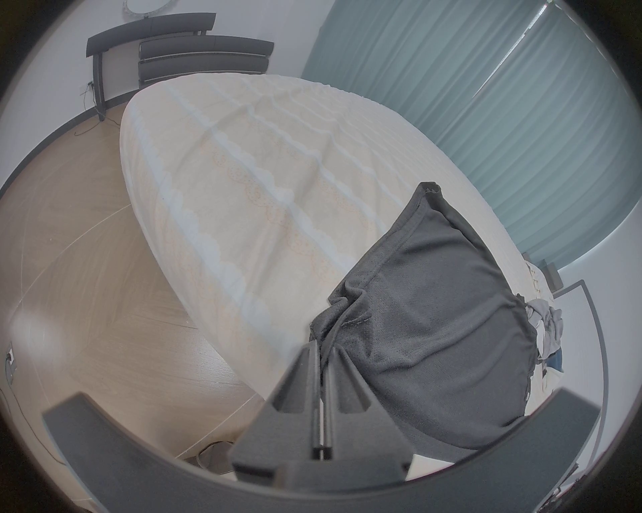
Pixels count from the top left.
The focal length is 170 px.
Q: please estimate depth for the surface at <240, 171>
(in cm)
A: ~14.1cm.
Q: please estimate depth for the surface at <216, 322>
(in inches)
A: ~4.1in.
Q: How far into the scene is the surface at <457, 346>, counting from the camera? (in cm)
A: ~14.0cm.
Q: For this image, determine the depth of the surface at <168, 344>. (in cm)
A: ~34.3cm.
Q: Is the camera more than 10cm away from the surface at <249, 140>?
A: Yes.
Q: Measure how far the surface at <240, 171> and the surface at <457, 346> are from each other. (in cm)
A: ~27.7cm.
